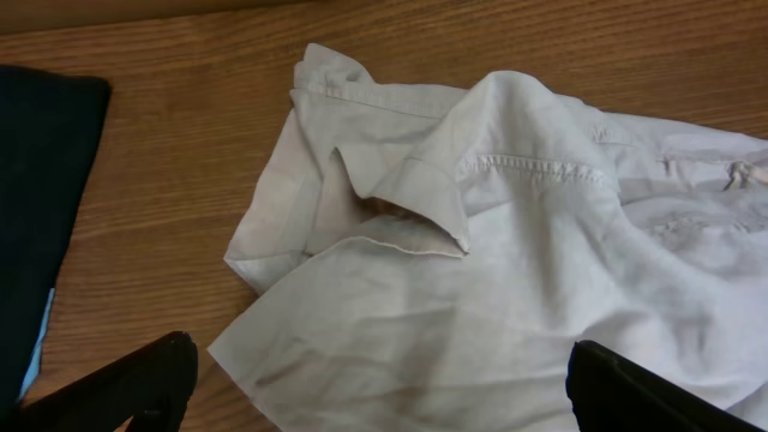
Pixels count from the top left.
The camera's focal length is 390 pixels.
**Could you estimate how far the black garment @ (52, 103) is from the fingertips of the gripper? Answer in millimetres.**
329

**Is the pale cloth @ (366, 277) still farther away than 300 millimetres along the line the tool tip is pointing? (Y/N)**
N

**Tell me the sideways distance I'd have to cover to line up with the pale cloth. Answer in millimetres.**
left: 11

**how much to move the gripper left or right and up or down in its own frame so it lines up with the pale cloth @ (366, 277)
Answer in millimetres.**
left: 11 / down: 69

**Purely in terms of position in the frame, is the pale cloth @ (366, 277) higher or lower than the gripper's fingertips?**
higher

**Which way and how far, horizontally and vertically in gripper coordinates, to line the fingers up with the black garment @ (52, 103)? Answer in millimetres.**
left: 245 / up: 22

